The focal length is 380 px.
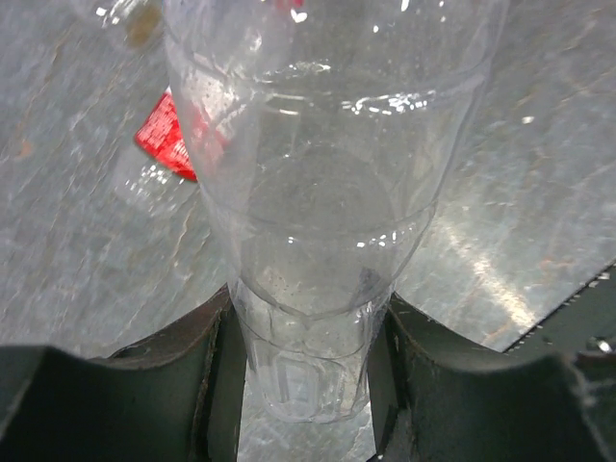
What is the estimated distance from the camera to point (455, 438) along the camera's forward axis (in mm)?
61

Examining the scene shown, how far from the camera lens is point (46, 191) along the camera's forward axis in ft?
1.167

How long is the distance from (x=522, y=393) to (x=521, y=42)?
0.389 meters

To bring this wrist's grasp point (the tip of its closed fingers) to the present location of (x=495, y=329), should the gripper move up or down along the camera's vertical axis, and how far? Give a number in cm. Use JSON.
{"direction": "down", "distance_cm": 7.0}

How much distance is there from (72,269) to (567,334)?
46.6 centimetres

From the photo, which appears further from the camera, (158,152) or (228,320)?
(158,152)

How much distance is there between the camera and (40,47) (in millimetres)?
353

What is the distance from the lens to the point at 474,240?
0.344 m

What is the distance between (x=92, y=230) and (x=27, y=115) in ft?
0.416

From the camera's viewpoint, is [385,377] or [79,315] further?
[79,315]

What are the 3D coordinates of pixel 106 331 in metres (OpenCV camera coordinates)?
(-0.198, 0.095, 0.357)

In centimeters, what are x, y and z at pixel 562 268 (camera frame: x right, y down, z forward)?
(22.8, 3.3, 34.2)

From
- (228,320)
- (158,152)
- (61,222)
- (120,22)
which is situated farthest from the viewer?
(61,222)

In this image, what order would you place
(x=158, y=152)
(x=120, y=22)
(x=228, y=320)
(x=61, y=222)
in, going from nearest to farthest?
(x=228, y=320) → (x=158, y=152) → (x=120, y=22) → (x=61, y=222)

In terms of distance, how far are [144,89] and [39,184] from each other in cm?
13.5

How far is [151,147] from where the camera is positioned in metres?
0.289

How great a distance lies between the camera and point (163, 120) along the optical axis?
0.289 m

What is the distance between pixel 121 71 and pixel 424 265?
0.336 meters

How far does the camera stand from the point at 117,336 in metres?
0.356

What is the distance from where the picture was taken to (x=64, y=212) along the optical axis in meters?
0.356

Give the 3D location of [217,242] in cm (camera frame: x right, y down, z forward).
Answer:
(-9.0, 0.9, 35.2)

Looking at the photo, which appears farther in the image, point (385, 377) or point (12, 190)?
point (12, 190)

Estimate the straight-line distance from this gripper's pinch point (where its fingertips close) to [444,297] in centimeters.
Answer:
23.5

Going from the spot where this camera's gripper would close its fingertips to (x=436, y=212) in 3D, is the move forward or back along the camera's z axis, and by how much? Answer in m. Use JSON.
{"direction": "forward", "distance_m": 0.196}

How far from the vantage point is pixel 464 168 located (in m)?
0.343

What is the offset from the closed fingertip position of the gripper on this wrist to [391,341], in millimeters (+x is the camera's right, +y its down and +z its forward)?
(22, 9, -50)

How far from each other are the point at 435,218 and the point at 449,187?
32 mm
